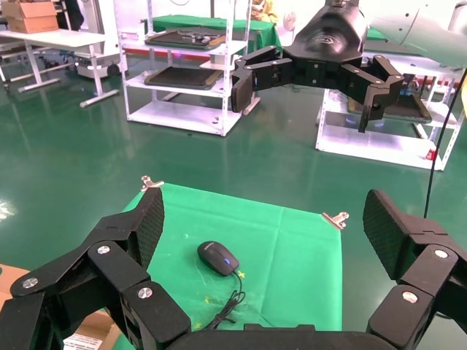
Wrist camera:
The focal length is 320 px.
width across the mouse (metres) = 0.06
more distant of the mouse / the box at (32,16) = box
